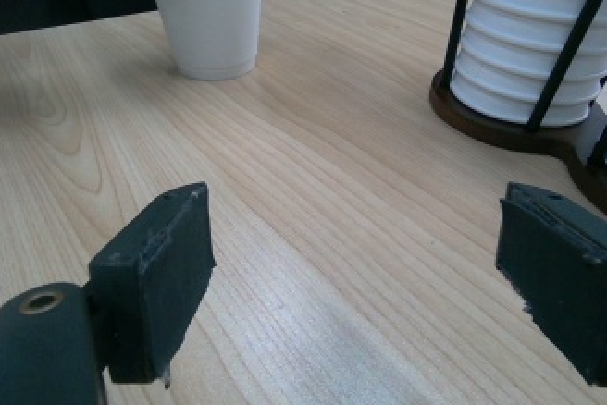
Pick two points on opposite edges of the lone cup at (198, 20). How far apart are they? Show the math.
Real span ≈ 6.4 cm
Edges: (163, 20), (260, 20)
Span in pixels = 260 - 163 = 97 px
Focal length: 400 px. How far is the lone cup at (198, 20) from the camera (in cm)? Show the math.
Distance = focal length * real span / span in pixels = 400 * 6.4 / 97 = 26.4 cm
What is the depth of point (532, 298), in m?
0.083
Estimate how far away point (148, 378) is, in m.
0.067
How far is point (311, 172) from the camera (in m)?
0.210
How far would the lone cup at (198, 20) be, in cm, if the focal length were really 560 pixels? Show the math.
Distance = focal length * real span / span in pixels = 560 * 6.4 / 97 = 36.9 cm
